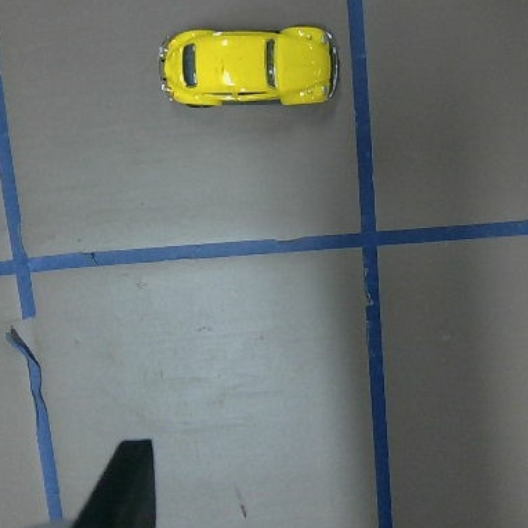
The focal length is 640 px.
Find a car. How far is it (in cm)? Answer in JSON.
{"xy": [248, 68], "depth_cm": 39.1}
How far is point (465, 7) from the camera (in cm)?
41.9
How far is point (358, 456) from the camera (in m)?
0.47
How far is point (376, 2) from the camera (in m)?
0.42
